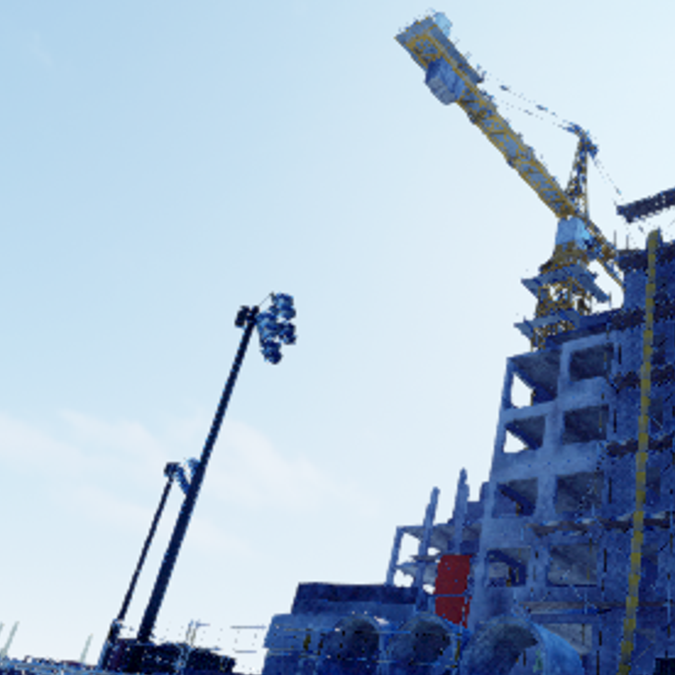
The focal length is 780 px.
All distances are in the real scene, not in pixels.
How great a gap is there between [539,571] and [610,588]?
4.22m

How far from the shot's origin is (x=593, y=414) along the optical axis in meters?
44.4

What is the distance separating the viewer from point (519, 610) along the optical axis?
39.2 m

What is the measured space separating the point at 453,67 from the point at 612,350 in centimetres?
2629

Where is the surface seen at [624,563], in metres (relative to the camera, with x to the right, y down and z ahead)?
(14.01, 11.01, 36.40)

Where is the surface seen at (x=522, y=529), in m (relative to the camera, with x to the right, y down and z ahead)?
(9.71, 10.03, 39.56)

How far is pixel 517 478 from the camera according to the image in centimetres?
4379

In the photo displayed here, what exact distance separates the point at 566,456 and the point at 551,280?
2666 centimetres

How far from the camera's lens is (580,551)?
41.1m

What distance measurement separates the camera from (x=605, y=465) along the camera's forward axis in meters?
40.0

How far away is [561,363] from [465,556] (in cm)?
3193

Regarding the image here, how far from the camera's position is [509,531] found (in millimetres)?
42234

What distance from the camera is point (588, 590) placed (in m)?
37.1

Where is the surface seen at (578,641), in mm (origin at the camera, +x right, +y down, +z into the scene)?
(13529, 17016, 41955)

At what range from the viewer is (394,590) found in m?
19.8

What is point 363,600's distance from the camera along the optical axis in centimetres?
2019
